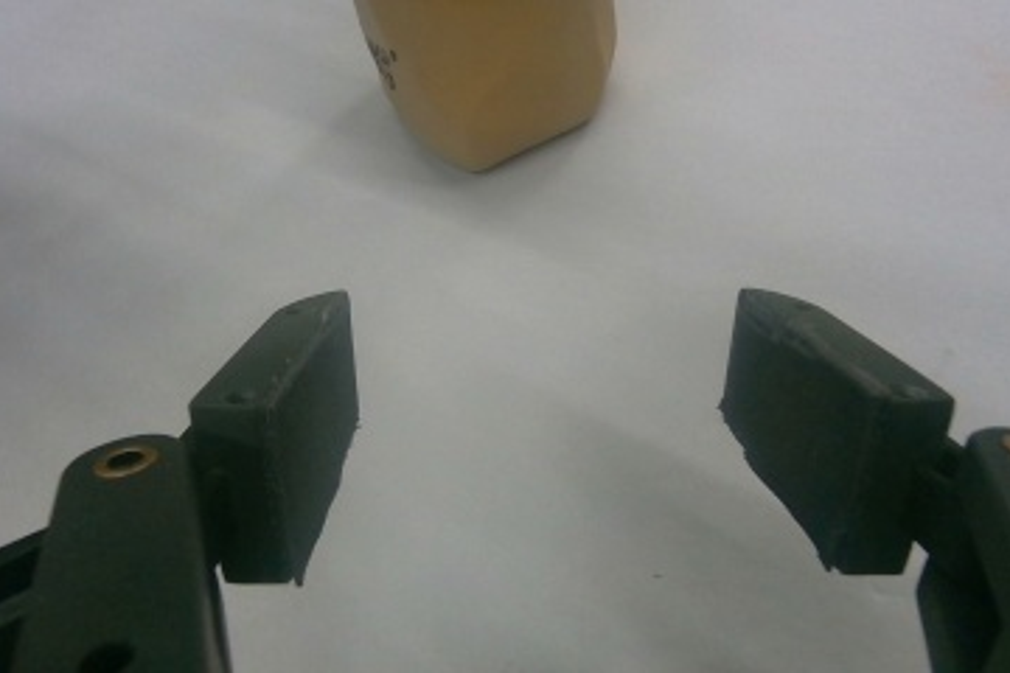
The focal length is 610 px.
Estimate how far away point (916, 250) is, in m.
0.150
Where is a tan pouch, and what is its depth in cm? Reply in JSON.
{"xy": [492, 65], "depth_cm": 15.7}
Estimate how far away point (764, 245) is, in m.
0.159
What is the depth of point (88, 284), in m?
0.195
